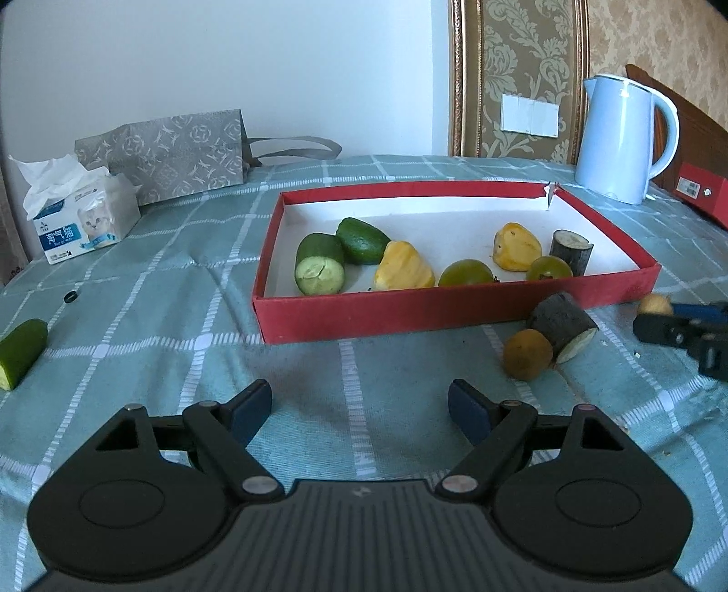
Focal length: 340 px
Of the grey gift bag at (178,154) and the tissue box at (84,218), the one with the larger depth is the grey gift bag.
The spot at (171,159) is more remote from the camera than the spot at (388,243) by 167mm.
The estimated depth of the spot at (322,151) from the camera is 596mm.
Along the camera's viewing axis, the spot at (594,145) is 462mm out.
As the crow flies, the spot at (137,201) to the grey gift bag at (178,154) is 92mm.
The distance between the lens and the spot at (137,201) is 412mm.
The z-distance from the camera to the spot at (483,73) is 594mm.
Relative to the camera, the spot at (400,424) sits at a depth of 152mm.
